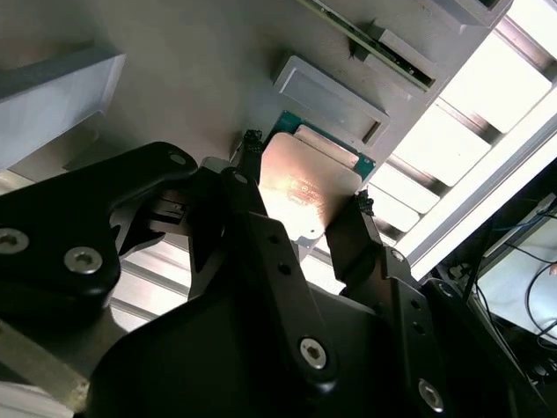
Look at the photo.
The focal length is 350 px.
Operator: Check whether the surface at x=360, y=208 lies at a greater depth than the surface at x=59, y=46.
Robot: no
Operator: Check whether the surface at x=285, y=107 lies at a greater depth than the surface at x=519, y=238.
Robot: no
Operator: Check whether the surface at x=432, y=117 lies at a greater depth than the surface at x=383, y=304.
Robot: yes
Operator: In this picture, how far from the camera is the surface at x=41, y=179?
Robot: It's roughly 7.9 inches from the lens.
